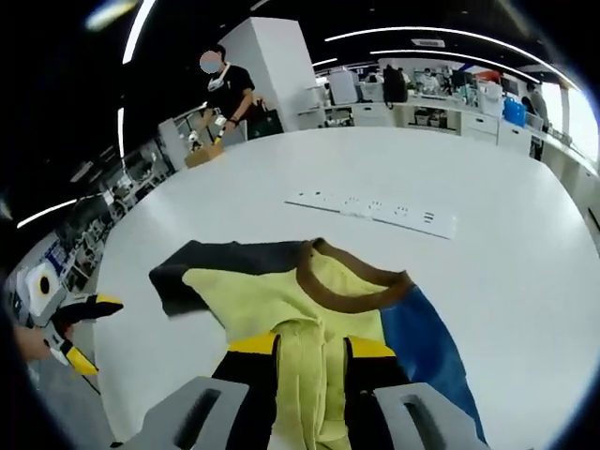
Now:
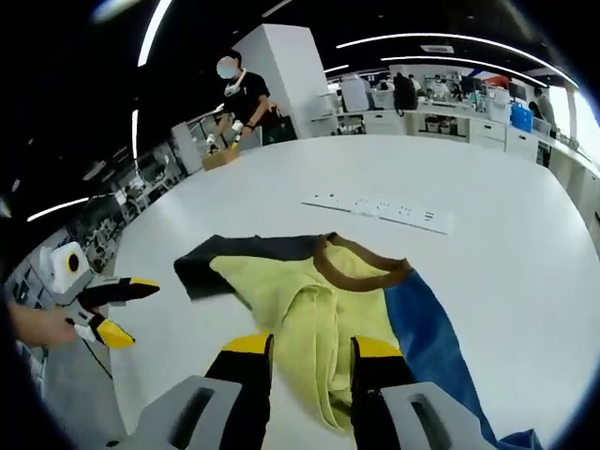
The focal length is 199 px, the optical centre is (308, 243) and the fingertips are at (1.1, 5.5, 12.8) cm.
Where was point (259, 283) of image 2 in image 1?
[233, 304]
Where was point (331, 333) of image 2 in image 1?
[317, 372]
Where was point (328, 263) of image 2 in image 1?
[314, 279]
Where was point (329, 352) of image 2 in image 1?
[315, 396]
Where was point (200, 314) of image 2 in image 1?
[176, 331]
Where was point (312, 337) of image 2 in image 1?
[295, 380]
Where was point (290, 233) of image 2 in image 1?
[271, 239]
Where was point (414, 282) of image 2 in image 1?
[416, 300]
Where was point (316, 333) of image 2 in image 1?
[299, 374]
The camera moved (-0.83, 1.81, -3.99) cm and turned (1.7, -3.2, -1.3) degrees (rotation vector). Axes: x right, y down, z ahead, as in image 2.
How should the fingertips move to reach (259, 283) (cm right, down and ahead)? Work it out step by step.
In image 1: (233, 304)
Lens distortion: too large to triangulate
Depth ~ 22.5 cm
Right of the camera ~ -5.8 cm
Down from the camera ~ 4.8 cm
From the fingertips = (right, down, depth) - fingertips = (-5.8, 4.8, 22.5) - (1.1, 5.5, 12.8) = (-6.9, -0.7, 9.7) cm
Would the fingertips close on that exact spot? no
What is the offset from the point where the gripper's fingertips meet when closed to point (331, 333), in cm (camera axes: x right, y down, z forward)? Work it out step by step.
In image 1: (317, 372)
Lens distortion: too large to triangulate
Depth ~ 15.1 cm
Right of the camera ~ 1.9 cm
Down from the camera ~ 7.4 cm
From the fingertips = (right, down, depth) - fingertips = (1.9, 7.4, 15.1) - (1.1, 5.5, 12.8) = (0.8, 1.9, 2.3) cm
Would the fingertips close on that exact spot? no
